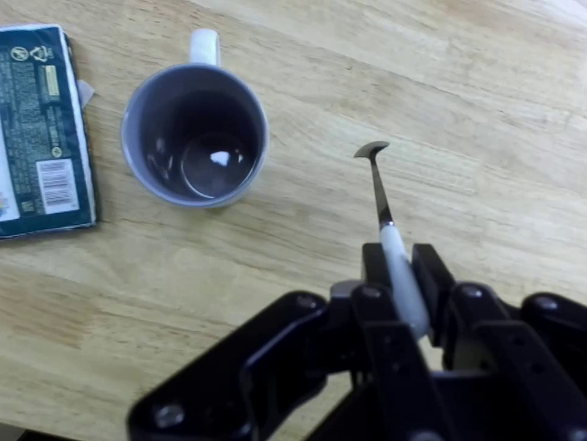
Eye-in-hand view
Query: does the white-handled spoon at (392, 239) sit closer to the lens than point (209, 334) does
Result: Yes.
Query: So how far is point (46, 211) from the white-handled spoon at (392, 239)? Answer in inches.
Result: Best guess: 11.4 in.
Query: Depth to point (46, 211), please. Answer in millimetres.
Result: Roughly 355 mm from the viewpoint.
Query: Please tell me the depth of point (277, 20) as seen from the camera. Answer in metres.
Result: Looks like 0.400 m.
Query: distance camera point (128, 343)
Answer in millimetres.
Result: Roughly 383 mm from the viewpoint.
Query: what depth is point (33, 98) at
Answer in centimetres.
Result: About 35.5 cm from the camera.
